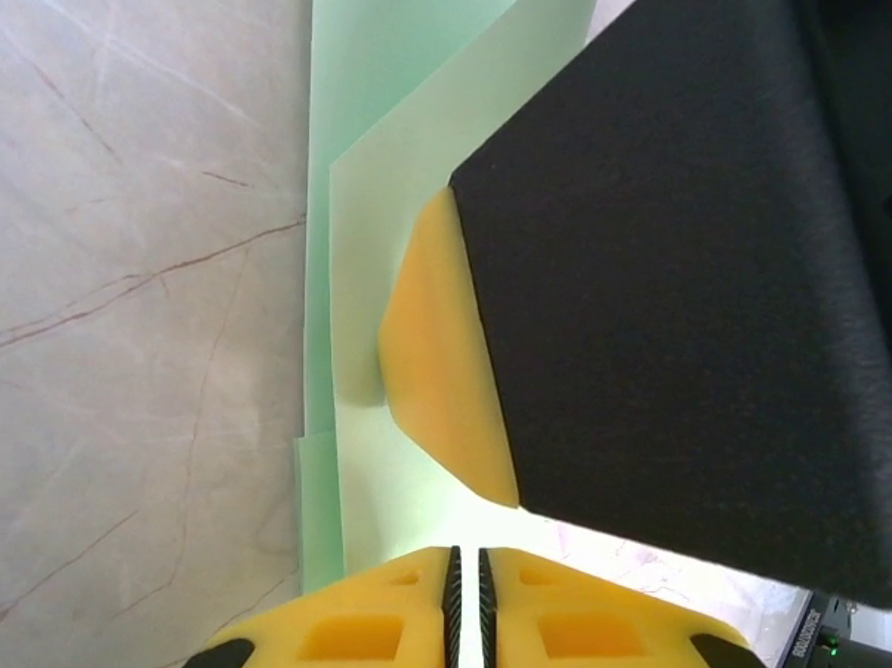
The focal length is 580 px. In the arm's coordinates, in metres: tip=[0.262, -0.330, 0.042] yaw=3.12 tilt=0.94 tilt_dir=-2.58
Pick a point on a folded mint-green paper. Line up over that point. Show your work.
Folded mint-green paper: at (357, 297)
Going straight down, the gripper lands at: (372, 546)
Gap right in the picture ≈ -0.004 m
Gap up in the picture ≈ 0.046 m
Picture right, in the arm's axes = (cos(yaw), sin(yaw)) = (cos(3.12), sin(3.12)) = (-1.000, 0.022)
Picture up, in the arm's axes = (-sin(yaw), cos(yaw)) = (-0.022, -1.000)
Move = gap right × picture right + gap up × picture up = -0.004 × (-1.000, 0.022) + 0.046 × (-0.022, -1.000) = (0.003, -0.046) m
Target = tip + move = (0.262, -0.330) + (0.003, -0.046) = (0.265, -0.376) m
Length of the move = √(0.003² + (-0.046)²) = 0.046 m
Lined up to begin with (within 0.02 m)? 0.046 ≥ 0.02, so no
